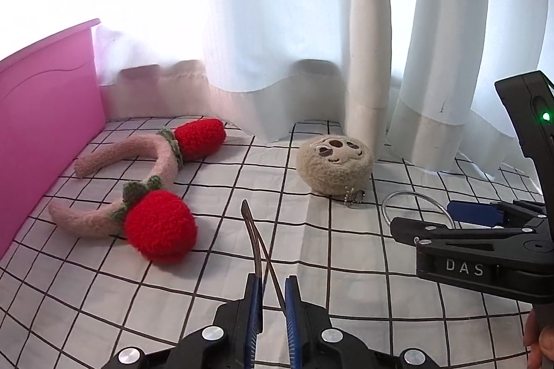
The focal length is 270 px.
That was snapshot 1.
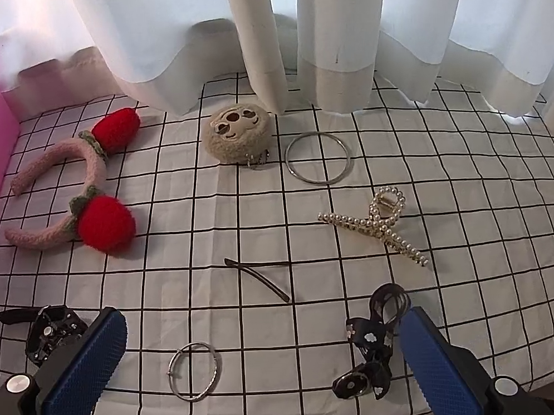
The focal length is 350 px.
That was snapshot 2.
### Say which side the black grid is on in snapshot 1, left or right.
Left

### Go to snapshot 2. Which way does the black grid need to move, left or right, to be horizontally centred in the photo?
Left

